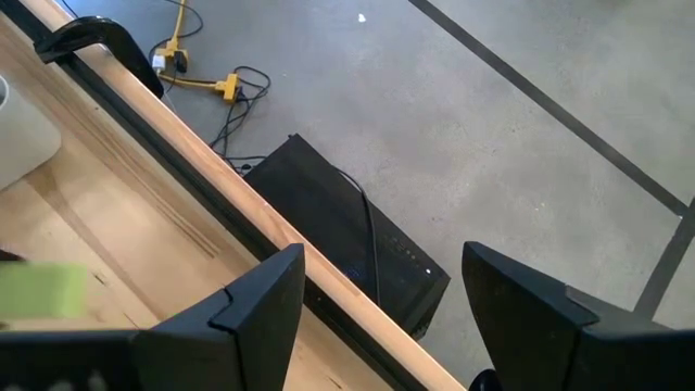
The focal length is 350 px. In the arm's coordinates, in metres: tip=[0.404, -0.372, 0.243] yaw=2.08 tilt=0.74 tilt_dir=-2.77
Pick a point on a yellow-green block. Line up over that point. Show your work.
Yellow-green block: at (41, 287)
Going straight down, the gripper lands at: (335, 308)
Error right in the picture ≈ -0.175 m
Error up in the picture ≈ 0.002 m
Picture right, in the arm's axes = (cos(yaw), sin(yaw)) = (cos(2.08), sin(2.08)) = (-0.487, 0.873)
Picture up, in the arm's axes = (-sin(yaw), cos(yaw)) = (-0.873, -0.487)
Move = error right * picture right + error up * picture up = -0.175 * (-0.487, 0.873) + 0.002 * (-0.873, -0.487) = (0.083, -0.154) m
Goal = tip + move = (0.404, -0.372) + (0.083, -0.154) = (0.487, -0.526) m
Length of the move = sqrt(0.083^2 + (-0.154)^2) = 0.175 m
Lined up already (within 0.02 m)? 0.175 >= 0.02, so no
